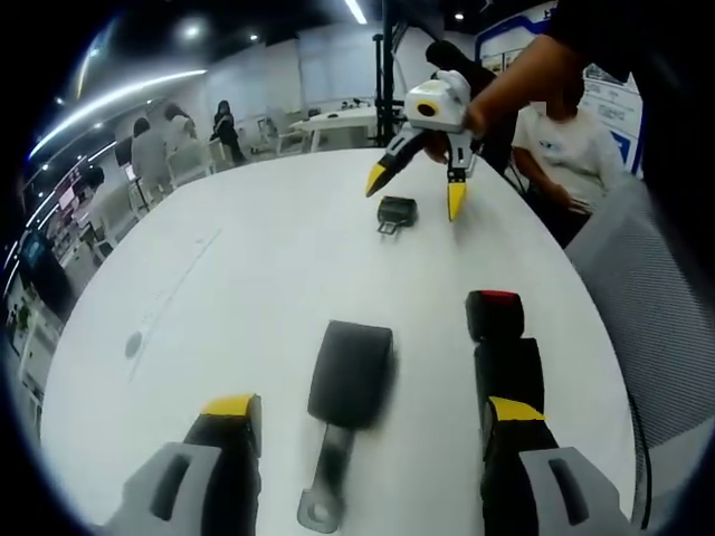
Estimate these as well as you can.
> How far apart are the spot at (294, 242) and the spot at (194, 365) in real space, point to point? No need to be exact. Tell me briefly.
About 20cm.
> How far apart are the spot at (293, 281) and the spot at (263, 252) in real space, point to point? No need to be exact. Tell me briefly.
About 8cm.
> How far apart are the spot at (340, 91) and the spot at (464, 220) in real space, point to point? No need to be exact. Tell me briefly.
About 416cm.
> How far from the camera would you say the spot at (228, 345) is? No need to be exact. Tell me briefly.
Estimated at 20cm.
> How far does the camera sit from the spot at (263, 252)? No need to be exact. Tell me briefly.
The depth is 30cm.
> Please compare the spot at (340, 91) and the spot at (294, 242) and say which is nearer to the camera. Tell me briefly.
The spot at (294, 242), by the look of it.
